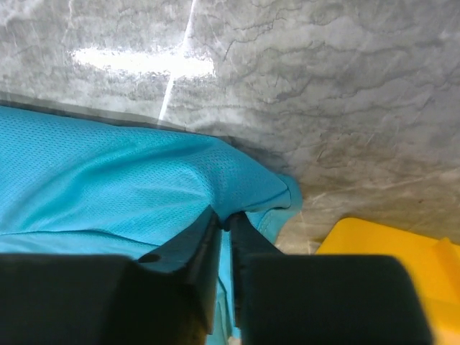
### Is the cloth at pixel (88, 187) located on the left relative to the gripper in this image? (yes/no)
Yes

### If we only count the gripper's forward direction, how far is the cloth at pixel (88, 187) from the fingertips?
Approx. 0.4in

